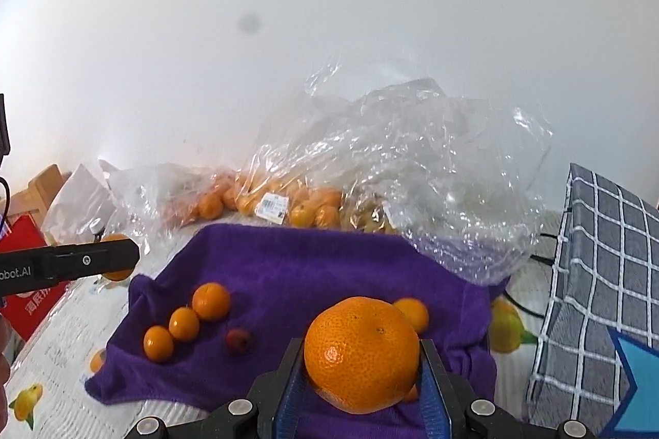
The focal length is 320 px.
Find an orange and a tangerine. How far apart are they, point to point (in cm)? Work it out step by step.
Orange: at (359, 344), depth: about 10.0 cm
Tangerine: at (182, 326), depth: about 25.7 cm
Difference across the image: about 16.8 cm
Depth difference = 25.7 - 10.0 = 15.7 cm
Distance = sqrt(difference across the image^2 + depth difference^2) = sqrt(16.8^2 + 15.7^2) = 23.0 cm
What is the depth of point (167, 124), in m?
0.479
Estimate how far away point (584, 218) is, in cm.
27.6
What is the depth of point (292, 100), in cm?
41.3
